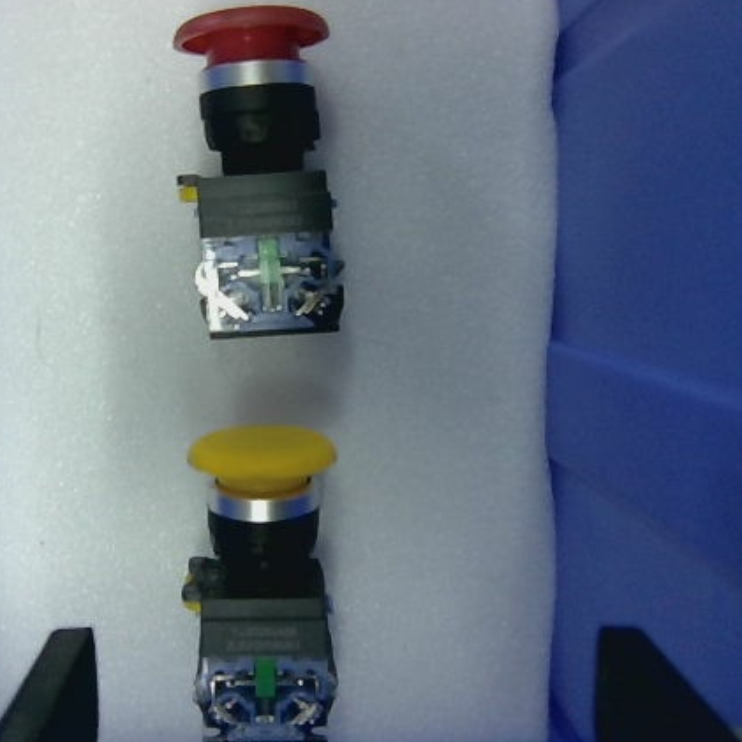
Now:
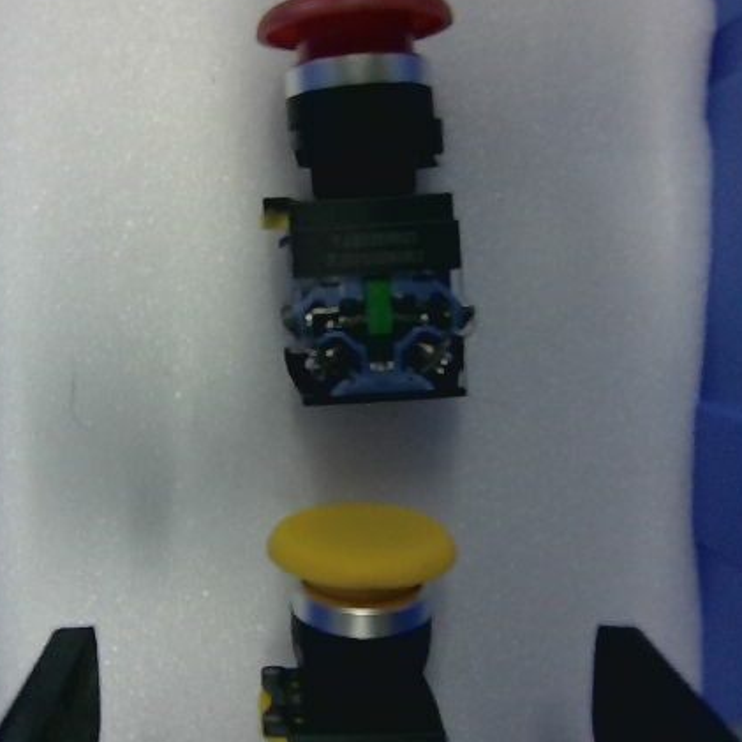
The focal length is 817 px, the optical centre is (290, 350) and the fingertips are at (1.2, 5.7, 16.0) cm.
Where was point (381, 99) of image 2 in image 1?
[272, 96]
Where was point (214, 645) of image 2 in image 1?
[153, 540]
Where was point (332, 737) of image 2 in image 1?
[236, 601]
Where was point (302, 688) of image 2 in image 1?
[219, 569]
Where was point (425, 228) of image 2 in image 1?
[303, 198]
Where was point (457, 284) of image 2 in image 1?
[333, 243]
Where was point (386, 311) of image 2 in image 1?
[275, 264]
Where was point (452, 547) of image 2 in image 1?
[333, 452]
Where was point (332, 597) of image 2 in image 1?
[237, 491]
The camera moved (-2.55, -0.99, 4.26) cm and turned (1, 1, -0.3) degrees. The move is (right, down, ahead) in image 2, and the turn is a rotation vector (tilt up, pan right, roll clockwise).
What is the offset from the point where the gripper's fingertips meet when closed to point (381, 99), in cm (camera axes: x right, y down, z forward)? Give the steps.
Same point in image 1: (272, 96)
Lens distortion: small
Corrected for the turn = (272, 96) rotated by (-1, -1, 0.3) degrees = (259, 111)
Shift in x = 259 − 381 = -122 px
Pixels from centre = 259 − 290 = -31 px
Depth = (focal length × move right − pixels from centre × move ahead) ÷ shift = (817 × (-2.55) − (-31) × 4.26) ÷ (-122) = (-2083.35 − (-132.06)) ÷ (-122) = -1951.29 ÷ (-122) = 16.0 cm
Right of the camera = (x − centre x) × depth ÷ focal length = (381 − 290) × 16.0 ÷ 817 = 1.8 cm
Down from the camera = (y − centre y) × depth ÷ focal length = (99 − 350) × 16.0 ÷ 817 = -4.9 cm
Offset = (right, down, depth) − fingertips = (1.8, -4.9, 16.0) − (1.2, 5.7, 16.0) = (0.6, -10.6, 0.0) cm
Between the fingers? no
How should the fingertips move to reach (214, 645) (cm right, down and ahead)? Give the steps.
Same point in image 1: (153, 540)
Lens distortion: small
Corrected for the turn = (153, 540) rotated by (-1, -1, 0.3) degrees = (137, 555)
Shift in y = 555 − 645 = -90 px
Pixels from centre = 555 − 350 = 205 px
Depth = (focal length × move down − pixels from centre × move ahead) ÷ shift = (817 × (-0.99) − 205 × 4.26) ÷ (-90) = (-808.83 − 873.3) ÷ (-90) = -1682.13 ÷ (-90) = 18.7 cm
Right of the camera = (x − centre x) × depth ÷ focal length = (214 − 290) × 18.7 ÷ 817 = -1.7 cm
Down from the camera = (y − centre y) × depth ÷ focal length = (645 − 350) × 18.7 ÷ 817 = 6.8 cm
Offset = (right, down, depth) − fingertips = (-1.7, 6.8, 18.7) − (1.2, 5.7, 16.0) = (-2.9, 1.1, 2.7) cm
Between the fingers? no
